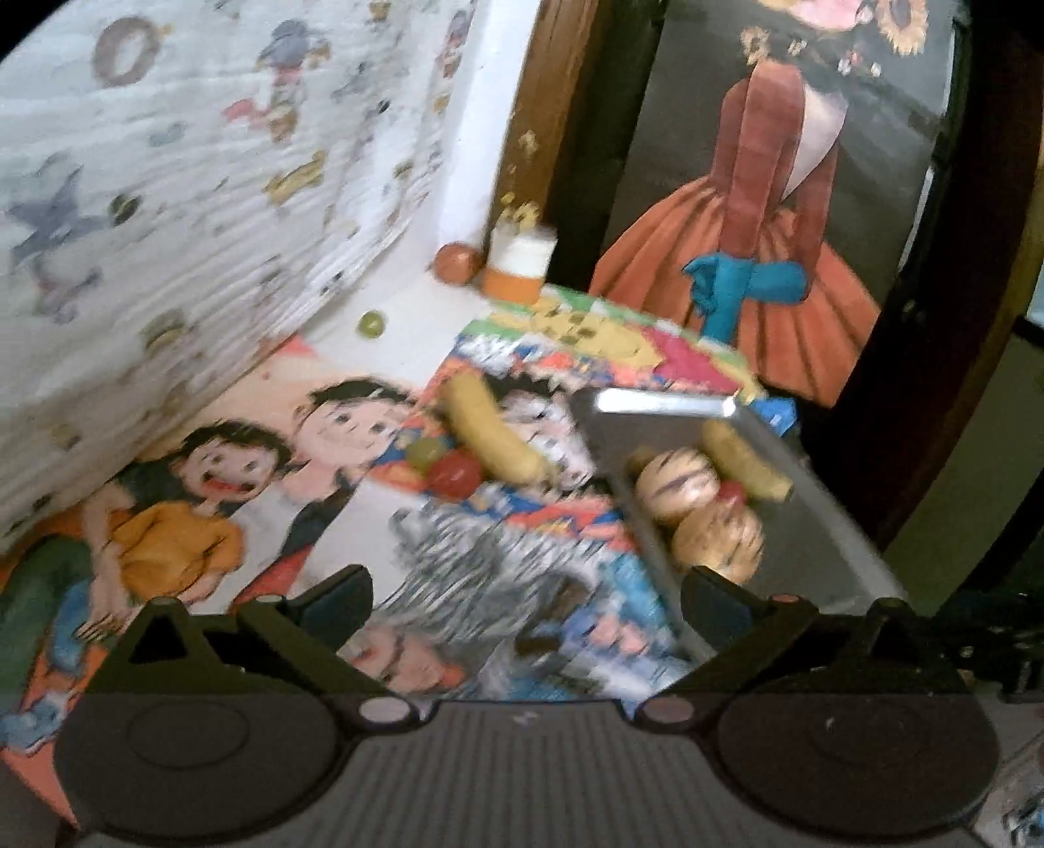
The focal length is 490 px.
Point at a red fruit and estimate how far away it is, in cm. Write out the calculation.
Location: (454, 473)
Opposite edges: (435, 496), (473, 458)
Span in the image = √((473 − 435)² + (496 − 458)²) = 54 px
Physical span ≈ 3.1 cm
Distance from the camera = focal length × physical span / span in the image = 490 × 3.1 / 54 = 28.1 cm
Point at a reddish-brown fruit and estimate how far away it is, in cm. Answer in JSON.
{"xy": [457, 261], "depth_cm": 60.7}
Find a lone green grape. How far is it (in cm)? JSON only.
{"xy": [372, 323], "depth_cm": 43.9}
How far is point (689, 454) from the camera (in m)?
0.293
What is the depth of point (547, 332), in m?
0.560
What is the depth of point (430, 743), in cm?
5.2
